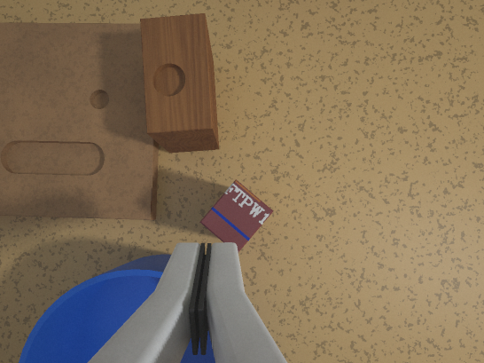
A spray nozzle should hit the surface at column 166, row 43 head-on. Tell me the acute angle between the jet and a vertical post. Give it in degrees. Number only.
0
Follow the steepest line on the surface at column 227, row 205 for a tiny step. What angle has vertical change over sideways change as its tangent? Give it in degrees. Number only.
0
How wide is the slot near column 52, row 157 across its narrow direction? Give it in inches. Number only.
1
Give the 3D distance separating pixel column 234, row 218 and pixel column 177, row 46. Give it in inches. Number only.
4
